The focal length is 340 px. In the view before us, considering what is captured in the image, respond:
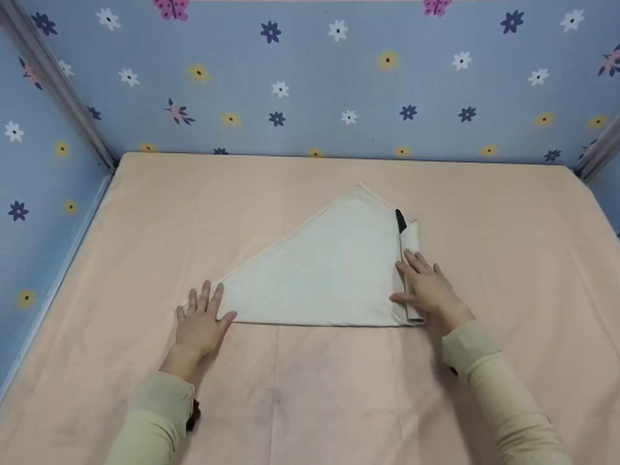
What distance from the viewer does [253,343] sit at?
59.0cm

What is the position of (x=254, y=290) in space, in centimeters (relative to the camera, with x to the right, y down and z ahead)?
(-10.5, 11.1, 65.2)

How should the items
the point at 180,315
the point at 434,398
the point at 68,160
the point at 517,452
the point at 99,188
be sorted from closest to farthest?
1. the point at 517,452
2. the point at 434,398
3. the point at 180,315
4. the point at 68,160
5. the point at 99,188

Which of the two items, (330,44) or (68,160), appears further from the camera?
(68,160)

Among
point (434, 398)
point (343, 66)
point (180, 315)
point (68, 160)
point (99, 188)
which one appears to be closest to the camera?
point (434, 398)

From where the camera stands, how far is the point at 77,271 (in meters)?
0.677

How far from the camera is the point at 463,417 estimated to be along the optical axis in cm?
52.3

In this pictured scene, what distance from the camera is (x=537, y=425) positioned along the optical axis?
0.380 metres

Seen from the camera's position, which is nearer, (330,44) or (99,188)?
(330,44)

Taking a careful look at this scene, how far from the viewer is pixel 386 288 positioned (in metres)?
0.648

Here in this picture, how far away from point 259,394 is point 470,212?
0.569 m

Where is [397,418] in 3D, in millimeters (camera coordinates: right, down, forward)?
(136, 289, 519)

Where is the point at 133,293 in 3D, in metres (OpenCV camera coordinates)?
(-0.330, 0.116, 0.648)

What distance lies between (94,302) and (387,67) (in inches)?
28.42

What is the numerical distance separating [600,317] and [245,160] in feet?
2.666

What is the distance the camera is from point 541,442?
368 millimetres

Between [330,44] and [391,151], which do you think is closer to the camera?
[330,44]

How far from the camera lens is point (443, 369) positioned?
55.9 centimetres

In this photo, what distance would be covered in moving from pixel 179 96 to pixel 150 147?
0.174 meters

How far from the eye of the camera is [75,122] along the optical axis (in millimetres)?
767

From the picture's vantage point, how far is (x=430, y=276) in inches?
23.50

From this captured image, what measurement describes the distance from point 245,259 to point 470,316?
1.390ft

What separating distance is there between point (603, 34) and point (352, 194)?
0.544 meters
